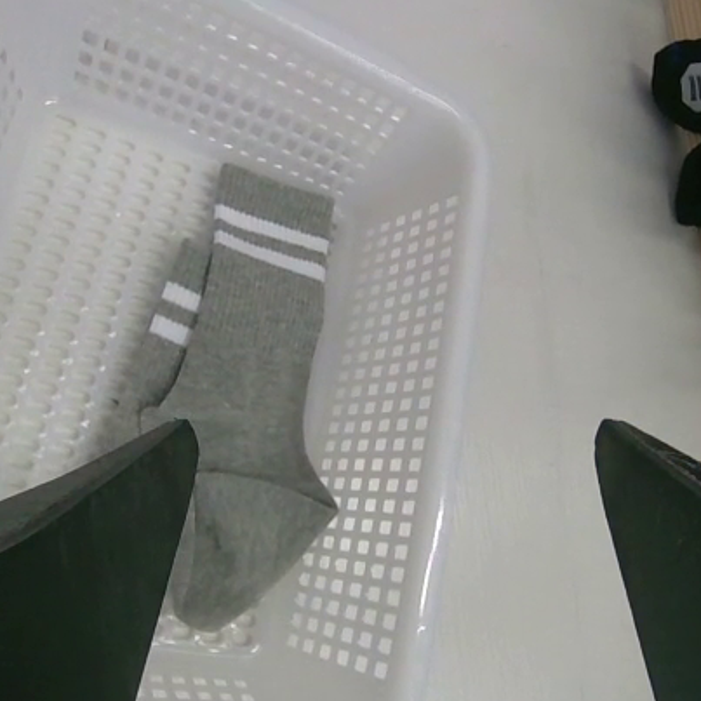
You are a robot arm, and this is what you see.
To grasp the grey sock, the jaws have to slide left.
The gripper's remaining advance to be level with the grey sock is 14.3 centimetres.
